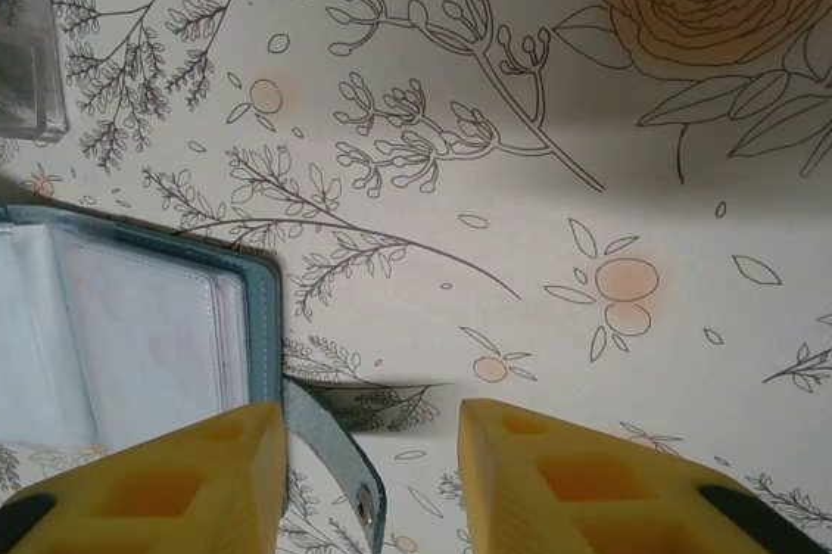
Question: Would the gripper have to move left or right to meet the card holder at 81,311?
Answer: Left.

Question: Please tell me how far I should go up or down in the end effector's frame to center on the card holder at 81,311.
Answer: 0.041 m down.

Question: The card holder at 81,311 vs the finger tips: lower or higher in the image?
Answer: Higher.

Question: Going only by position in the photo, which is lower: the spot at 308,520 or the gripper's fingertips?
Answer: The spot at 308,520.

